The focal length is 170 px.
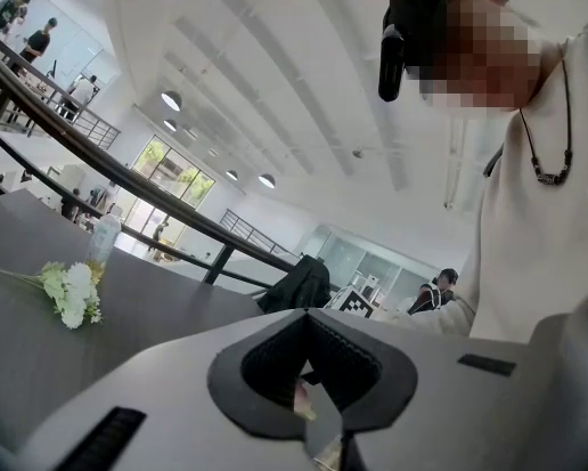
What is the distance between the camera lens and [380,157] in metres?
3.120

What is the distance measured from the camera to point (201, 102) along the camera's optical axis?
4.033 meters

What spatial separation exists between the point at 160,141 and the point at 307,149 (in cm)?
547.9

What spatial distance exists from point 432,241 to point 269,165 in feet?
18.673

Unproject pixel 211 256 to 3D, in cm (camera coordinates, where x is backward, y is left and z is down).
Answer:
(-587.0, 292.9, 74.5)

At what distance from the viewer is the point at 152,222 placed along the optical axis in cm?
558.1

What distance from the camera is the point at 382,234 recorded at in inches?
140.77

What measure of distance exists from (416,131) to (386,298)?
382.6 centimetres

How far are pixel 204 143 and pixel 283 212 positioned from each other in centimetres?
402.5

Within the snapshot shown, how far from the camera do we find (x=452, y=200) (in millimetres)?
2421

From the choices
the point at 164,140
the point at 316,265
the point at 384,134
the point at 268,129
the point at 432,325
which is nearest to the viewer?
the point at 432,325

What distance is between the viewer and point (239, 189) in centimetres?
759.8

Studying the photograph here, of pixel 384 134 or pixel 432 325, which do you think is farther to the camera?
pixel 384 134

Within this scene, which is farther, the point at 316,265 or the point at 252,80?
the point at 252,80

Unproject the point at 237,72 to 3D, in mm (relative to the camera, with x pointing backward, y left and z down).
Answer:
(-2932, 1380, -3697)

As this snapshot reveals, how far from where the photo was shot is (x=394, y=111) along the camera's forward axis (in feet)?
6.646

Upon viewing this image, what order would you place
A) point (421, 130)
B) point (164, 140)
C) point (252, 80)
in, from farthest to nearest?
point (164, 140) > point (252, 80) > point (421, 130)

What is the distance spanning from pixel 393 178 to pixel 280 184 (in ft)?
14.440

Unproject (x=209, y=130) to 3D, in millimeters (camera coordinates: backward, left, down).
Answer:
(-5323, 3136, -3731)

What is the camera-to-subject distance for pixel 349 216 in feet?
14.065

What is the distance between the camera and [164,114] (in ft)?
14.117

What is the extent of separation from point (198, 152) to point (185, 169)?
3.099ft

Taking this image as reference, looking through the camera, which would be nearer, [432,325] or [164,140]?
[432,325]
